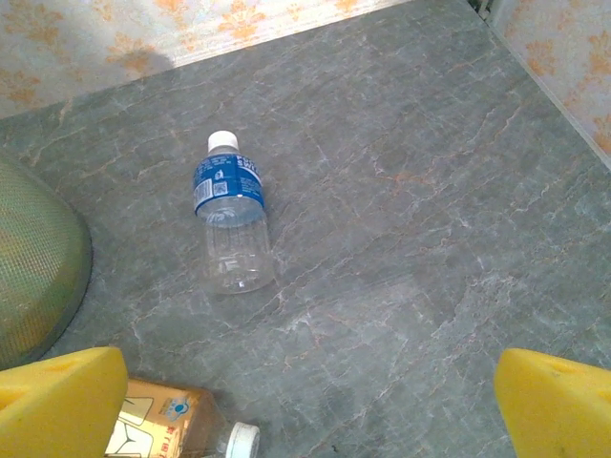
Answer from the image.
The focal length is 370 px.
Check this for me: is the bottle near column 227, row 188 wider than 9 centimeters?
no
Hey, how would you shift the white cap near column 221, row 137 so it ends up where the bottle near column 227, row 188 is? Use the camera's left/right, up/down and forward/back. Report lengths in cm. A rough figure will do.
2 right, 6 down, 5 back
